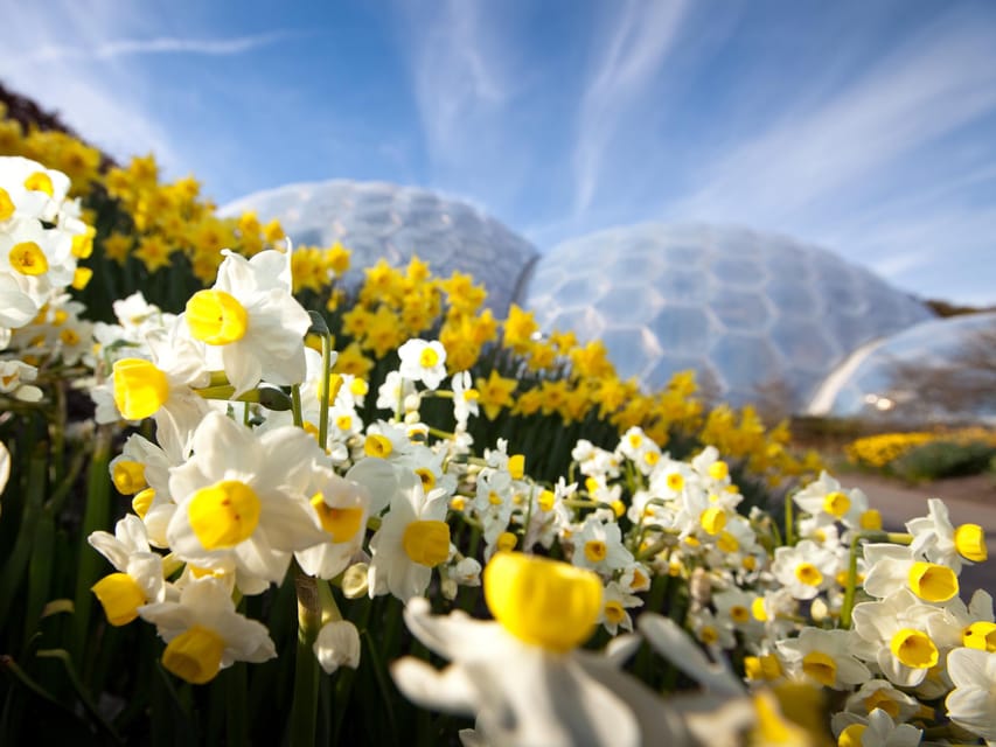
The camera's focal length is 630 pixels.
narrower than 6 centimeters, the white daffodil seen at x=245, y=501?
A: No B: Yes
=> B
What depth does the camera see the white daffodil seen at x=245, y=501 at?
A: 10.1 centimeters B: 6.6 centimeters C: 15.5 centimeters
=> C
